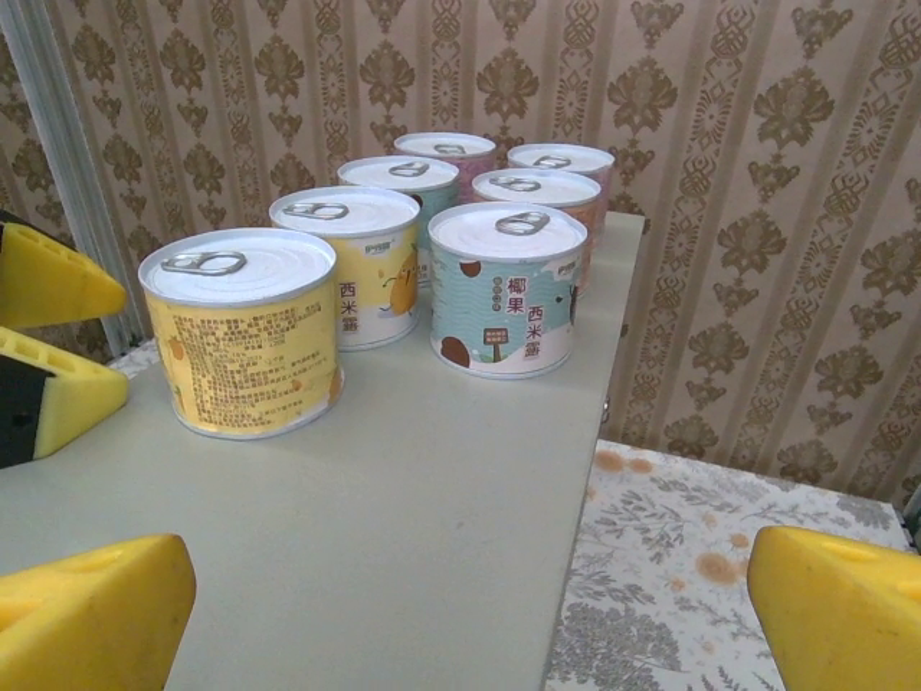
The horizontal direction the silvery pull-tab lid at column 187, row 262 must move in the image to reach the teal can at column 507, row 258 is right.
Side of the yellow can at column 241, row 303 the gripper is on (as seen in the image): right
